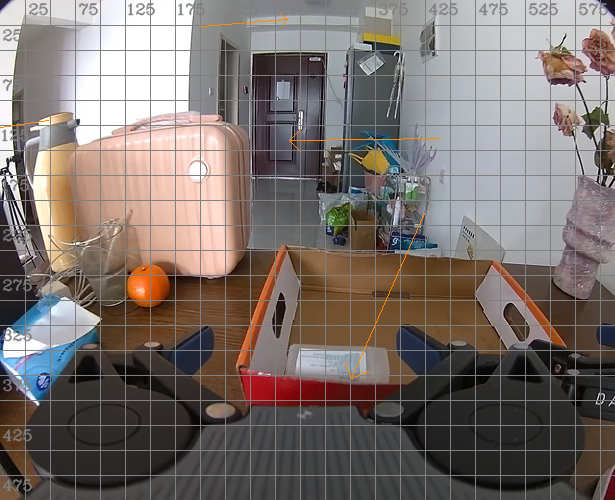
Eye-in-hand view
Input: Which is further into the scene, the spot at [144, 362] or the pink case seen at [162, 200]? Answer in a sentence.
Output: It would be the pink case seen at [162, 200].
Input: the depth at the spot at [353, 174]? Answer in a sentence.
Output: The depth is 2856 millimetres.
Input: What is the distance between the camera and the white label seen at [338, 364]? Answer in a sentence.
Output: The white label seen at [338, 364] sits about 215 millimetres away.
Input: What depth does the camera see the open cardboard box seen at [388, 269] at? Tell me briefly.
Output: Roughly 402 millimetres.
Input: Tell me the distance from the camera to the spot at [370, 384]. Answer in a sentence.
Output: I'd estimate 192 millimetres.
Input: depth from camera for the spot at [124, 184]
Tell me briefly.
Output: 351 millimetres, roughly.
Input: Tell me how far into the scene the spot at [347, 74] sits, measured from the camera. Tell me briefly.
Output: About 2480 millimetres from the camera.
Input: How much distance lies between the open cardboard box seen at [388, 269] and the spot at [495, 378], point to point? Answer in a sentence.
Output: They're about 342 millimetres apart.
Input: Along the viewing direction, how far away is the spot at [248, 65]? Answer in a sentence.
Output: The spot at [248, 65] sits about 3678 millimetres away.
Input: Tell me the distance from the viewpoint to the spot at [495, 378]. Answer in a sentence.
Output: I'd estimate 66 millimetres.
